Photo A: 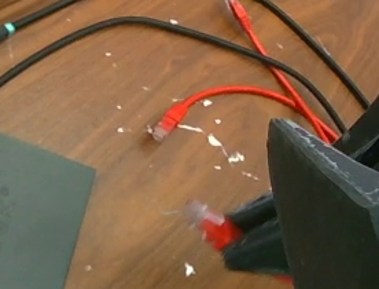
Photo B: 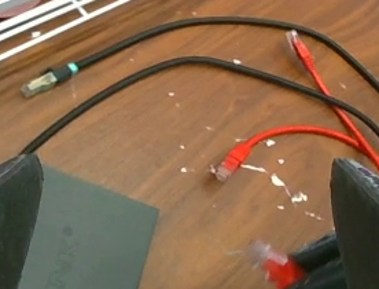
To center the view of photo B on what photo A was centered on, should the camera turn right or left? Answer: right
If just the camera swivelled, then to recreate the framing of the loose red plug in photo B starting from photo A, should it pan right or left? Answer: left
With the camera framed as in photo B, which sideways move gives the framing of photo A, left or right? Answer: right
